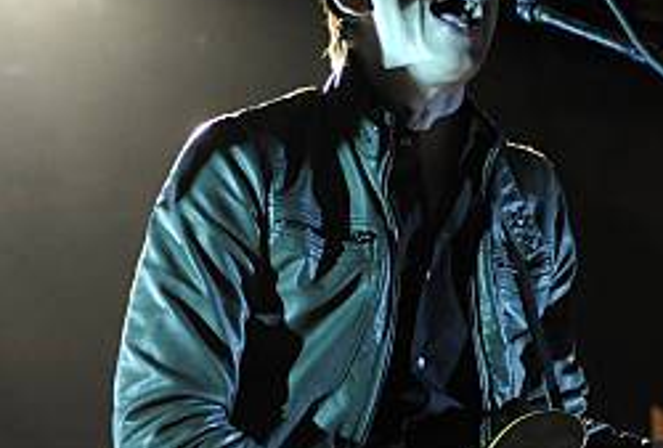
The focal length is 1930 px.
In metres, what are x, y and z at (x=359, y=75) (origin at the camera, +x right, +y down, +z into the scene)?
(0.04, -0.23, 2.96)

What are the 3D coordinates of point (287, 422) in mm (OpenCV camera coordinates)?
(-62, 281, 2739)

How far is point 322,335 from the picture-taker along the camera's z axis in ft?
8.96

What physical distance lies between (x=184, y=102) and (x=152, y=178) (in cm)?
31

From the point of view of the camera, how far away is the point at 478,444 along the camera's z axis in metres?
2.81

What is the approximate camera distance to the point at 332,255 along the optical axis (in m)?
2.77

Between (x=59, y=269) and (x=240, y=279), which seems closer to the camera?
(x=240, y=279)

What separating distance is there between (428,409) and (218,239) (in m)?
0.40

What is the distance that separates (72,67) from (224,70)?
0.55 meters

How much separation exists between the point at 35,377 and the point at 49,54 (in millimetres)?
1174

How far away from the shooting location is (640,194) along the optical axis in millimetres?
7791

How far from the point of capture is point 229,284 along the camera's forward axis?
2691 millimetres

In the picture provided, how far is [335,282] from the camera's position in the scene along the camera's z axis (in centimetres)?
275

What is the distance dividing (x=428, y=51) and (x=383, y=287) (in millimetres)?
363

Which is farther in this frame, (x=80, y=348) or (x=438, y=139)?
(x=80, y=348)

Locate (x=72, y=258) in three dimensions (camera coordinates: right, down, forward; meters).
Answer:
(-0.92, 0.13, 7.00)

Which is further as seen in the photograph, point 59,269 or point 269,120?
point 59,269

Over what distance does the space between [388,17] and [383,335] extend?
19.5 inches

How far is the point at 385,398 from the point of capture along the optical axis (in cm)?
279

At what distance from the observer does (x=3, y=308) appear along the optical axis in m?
6.89

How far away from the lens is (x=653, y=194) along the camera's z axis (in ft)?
25.7
